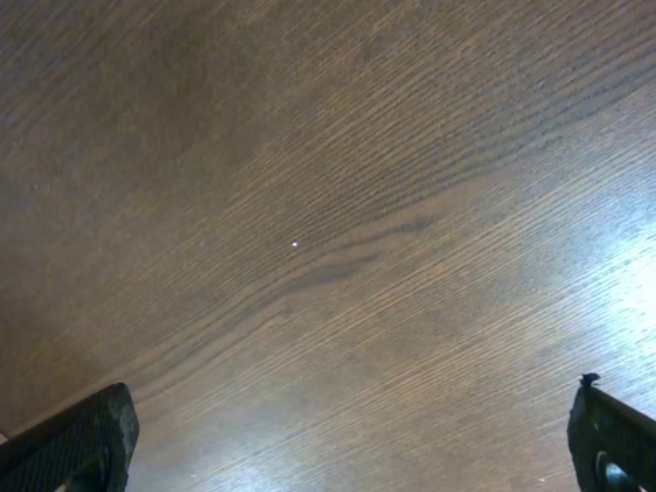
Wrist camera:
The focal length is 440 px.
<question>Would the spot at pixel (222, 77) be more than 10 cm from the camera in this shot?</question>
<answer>Yes</answer>
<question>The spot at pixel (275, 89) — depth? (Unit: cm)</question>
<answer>23.1</answer>
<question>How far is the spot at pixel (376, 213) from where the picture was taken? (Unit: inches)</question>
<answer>9.5</answer>
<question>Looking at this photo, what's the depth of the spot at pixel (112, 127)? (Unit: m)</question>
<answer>0.253</answer>
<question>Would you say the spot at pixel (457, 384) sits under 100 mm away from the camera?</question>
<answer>No</answer>
